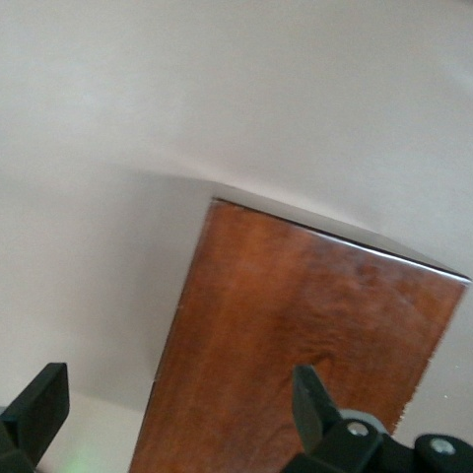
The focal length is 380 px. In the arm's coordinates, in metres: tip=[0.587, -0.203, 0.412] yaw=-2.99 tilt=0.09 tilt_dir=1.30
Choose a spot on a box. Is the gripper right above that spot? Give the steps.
Box: at (300, 336)
Where the gripper would land: (201, 267)
Offset right in the picture ≈ 0.097 m
Offset up in the picture ≈ -0.073 m
Picture right, in the arm's axes = (cos(yaw), sin(yaw)) = (cos(-2.99), sin(-2.99)) = (-0.989, -0.151)
Picture up, in the arm's axes = (-sin(yaw), cos(yaw)) = (0.151, -0.989)
Move = offset right · picture right + offset up · picture up = 0.097 · (-0.989, -0.151) + (-0.073) · (0.151, -0.989) = (-0.107, 0.058) m
New position = tip + move = (0.587, -0.203) + (-0.107, 0.058) = (0.480, -0.145) m
Length of the move = √((-0.107)² + 0.058²) = 0.122 m
Lined up (within 0.02 m)? 0.122 ≥ 0.02, so no
